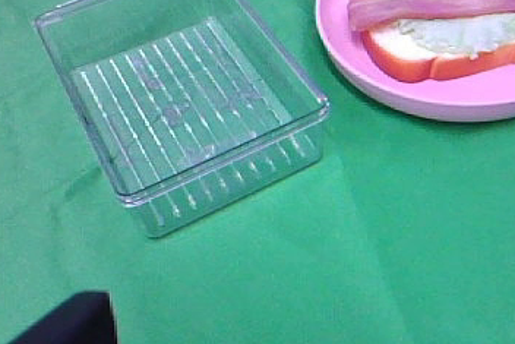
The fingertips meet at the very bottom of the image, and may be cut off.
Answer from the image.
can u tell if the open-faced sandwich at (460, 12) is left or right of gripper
Right
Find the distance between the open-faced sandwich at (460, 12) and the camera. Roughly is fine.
0.51m
